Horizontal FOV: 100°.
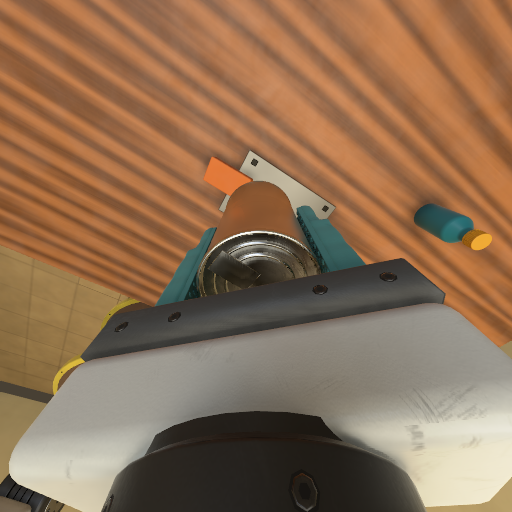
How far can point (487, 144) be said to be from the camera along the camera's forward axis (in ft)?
1.351

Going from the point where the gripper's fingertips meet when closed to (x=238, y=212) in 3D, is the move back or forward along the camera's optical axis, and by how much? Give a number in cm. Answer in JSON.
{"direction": "back", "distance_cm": 5.4}

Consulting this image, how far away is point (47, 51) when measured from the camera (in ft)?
1.162

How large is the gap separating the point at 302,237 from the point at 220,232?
45mm

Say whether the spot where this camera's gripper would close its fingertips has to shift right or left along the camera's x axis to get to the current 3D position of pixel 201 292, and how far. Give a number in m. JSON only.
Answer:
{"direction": "left", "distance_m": 0.032}

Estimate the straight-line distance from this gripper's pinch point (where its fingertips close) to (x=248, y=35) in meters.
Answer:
0.366

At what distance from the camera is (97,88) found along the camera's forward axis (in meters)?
0.378

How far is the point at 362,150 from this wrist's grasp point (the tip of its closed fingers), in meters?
0.365

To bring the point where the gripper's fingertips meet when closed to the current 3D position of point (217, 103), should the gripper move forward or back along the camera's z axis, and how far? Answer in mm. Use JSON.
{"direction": "forward", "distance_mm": 202}

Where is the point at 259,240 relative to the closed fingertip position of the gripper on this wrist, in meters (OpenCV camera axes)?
(-0.001, 0.015, -0.081)

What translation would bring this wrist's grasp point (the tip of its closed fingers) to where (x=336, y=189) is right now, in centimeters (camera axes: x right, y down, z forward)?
(17.1, -12.1, 27.4)

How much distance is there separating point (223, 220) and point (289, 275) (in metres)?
0.057

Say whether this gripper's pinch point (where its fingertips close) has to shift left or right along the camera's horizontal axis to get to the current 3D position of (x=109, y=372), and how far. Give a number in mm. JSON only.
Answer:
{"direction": "left", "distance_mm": 43}

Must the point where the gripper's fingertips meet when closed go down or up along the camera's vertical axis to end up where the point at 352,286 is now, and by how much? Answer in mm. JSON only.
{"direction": "down", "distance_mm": 32}

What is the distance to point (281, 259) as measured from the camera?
0.357 feet

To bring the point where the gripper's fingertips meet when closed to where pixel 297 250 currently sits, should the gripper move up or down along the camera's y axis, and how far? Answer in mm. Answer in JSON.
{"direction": "down", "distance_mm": 20}

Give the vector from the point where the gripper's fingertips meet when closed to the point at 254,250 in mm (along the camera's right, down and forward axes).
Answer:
(-3, 20, -78)

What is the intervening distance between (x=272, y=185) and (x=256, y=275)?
0.115m

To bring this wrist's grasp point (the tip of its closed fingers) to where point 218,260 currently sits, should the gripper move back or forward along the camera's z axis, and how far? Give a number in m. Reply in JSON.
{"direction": "back", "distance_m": 0.077}

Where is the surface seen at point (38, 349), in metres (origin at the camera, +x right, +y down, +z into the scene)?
(-2.016, 0.866, 1.973)
